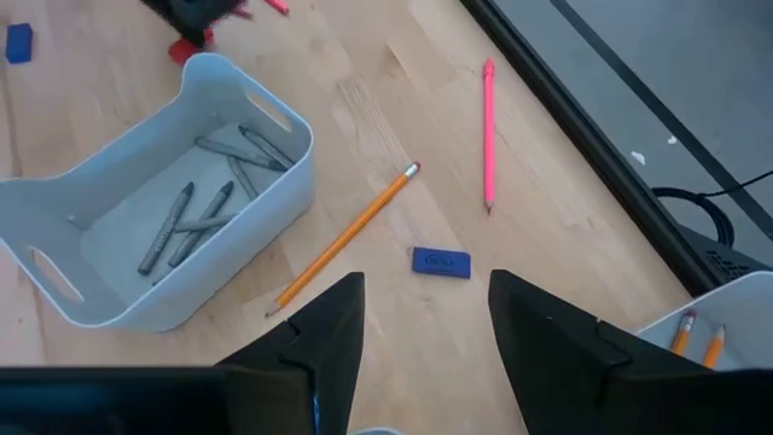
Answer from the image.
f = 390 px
Query: Which way is the blue eraser at [436, 261] from the gripper, left or right?
a) left
b) right
Result: b
Query: Tell me whether the orange pencil at [329, 254] is left or right of the end effector.
a) right
b) left
Result: b
Query: In which direction and by how much should the end effector translate sideways to align with the crayon bin at [81, 218]?
a) 26.3 centimetres to the left
b) 26.3 centimetres to the right
Result: a
Query: Checking: how far is the blue eraser at [436, 261] from my camera right now?
a) 32.7 centimetres
b) 68.9 centimetres
c) 144.9 centimetres
d) 15.6 centimetres
Result: a
